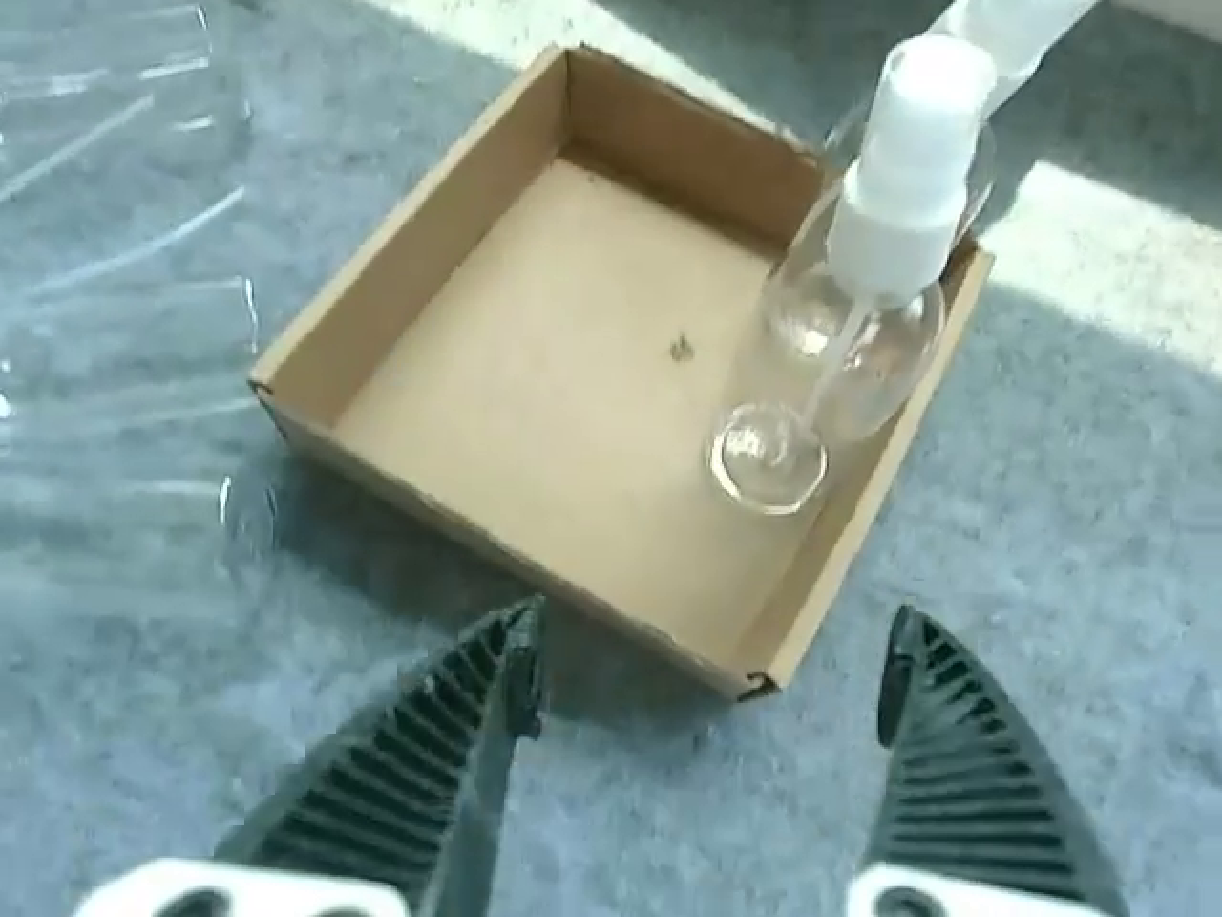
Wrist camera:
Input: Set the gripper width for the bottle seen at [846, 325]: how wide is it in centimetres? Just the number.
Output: 3
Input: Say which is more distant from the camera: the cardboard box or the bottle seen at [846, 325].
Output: cardboard box
